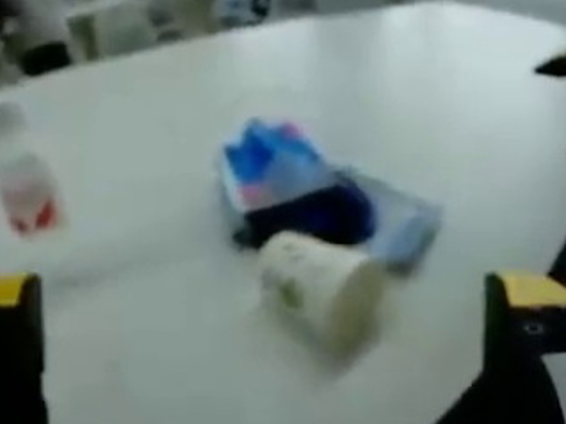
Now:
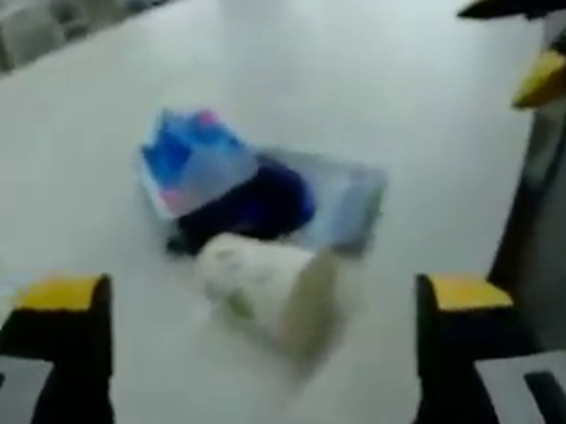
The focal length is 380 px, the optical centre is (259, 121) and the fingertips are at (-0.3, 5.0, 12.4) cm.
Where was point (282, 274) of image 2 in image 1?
[336, 272]
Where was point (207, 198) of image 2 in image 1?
[283, 198]
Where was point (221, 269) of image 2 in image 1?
[284, 259]
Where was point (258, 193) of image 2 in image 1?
[329, 204]
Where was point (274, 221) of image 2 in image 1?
[337, 232]
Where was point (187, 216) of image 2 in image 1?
[261, 211]
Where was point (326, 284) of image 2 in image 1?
[372, 296]
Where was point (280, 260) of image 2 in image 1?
[337, 260]
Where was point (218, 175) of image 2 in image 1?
[297, 179]
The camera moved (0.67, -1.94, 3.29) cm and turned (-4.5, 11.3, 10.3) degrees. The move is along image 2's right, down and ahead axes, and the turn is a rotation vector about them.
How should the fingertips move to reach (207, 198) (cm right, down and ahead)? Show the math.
Match in image 1: (283, 198)
Lens distortion: small
Corrected for the turn = (283, 198) rotated by (4.5, -11.3, -10.3) degrees = (219, 169)
Parallax in y = 169 − 198 = -29 px
Pixels from centre = 169 − 121 = 48 px
Depth = (focal length × move down − pixels from centre × move ahead) ÷ parallax = (380 × (-1.94) − 48 × 3.29) ÷ (-29) = (-737.2 − 157.92) ÷ (-29) = -895.12 ÷ (-29) = 30.9 cm
Right of the camera ≈ -4.3 cm
Down from the camera ≈ 6.4 cm
From the fingertips = (right, down, depth) − fingertips = (-4.3, 6.4, 30.9) − (-0.3, 5.0, 12.4) = (-4.0, 1.4, 18.5) cm
Would the fingertips close on that exact spot? no
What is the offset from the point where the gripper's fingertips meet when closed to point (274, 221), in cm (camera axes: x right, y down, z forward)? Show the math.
Match in image 1: (337, 232)
Lens distortion: small
Corrected for the turn = (337, 232) rotated by (4.5, -11.3, -10.3) degrees = (276, 190)
Parallax in y = 190 − 221 = -31 px
Pixels from centre = 190 − 121 = 69 px
Depth = (focal length × move down − pixels from centre × move ahead) ÷ parallax = (380 × (-1.94) − 69 × 3.29) ÷ (-31) = (-737.2 − 227.01) ÷ (-31) = -964.21 ÷ (-31) = 31.1 cm
Right of the camera ≈ 1.3 cm
Down from the camera ≈ 8.4 cm
From the fingertips = (right, down, depth) − fingertips = (1.3, 8.4, 31.1) − (-0.3, 5.0, 12.4) = (1.6, 3.4, 18.7) cm
Would the fingertips close on that exact spot? no
